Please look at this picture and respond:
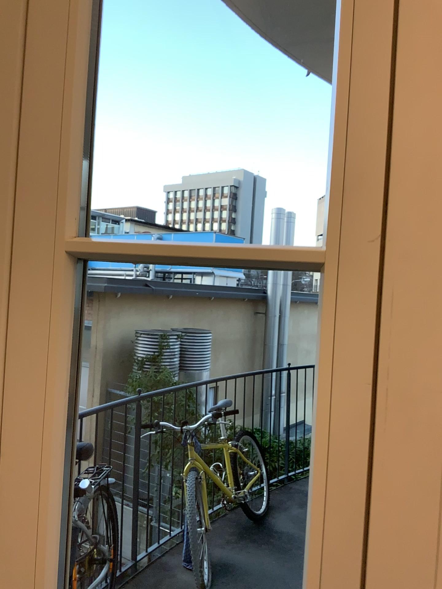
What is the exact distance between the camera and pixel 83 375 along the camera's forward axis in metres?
1.08

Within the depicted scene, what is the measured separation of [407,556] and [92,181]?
124cm

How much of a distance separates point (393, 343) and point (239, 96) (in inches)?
97.9

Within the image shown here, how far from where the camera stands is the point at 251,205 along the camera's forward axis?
328cm

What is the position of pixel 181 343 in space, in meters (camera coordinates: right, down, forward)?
(-0.17, 0.24, 2.14)

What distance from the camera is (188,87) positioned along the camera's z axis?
2.04 m

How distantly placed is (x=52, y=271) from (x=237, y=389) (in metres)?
2.30

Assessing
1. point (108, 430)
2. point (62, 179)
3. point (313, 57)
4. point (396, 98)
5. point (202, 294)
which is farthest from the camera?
point (313, 57)

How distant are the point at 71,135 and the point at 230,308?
2.18 meters

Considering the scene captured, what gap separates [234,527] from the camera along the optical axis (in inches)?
130

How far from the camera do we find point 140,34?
60.6 inches

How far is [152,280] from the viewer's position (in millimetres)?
1796

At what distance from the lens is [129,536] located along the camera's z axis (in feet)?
5.55

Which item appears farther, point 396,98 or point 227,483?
point 227,483

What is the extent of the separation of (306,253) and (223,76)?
2.13m

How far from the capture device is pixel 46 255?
714mm

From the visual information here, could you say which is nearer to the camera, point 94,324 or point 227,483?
point 94,324

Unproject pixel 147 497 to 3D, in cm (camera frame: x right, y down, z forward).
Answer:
(-27, 79, 185)

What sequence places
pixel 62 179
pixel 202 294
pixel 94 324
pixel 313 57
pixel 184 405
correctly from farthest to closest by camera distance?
pixel 313 57 > pixel 202 294 > pixel 184 405 > pixel 94 324 > pixel 62 179

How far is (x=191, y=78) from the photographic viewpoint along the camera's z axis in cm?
206

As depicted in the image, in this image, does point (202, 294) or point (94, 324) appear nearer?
point (94, 324)

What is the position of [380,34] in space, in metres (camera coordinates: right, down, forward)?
(0.20, -0.31, 0.61)

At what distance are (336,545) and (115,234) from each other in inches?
45.7
